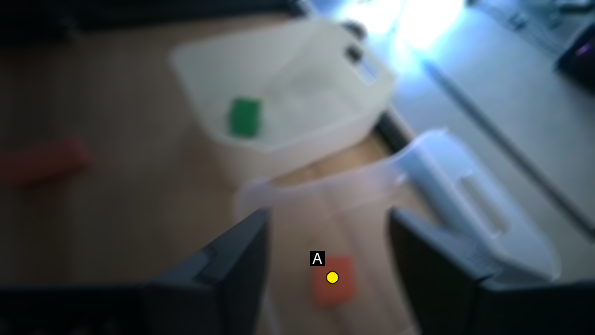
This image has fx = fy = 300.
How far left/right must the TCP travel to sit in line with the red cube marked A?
Right by 0.012m.
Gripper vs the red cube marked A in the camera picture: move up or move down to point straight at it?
Down.
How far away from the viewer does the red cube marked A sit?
0.230m.
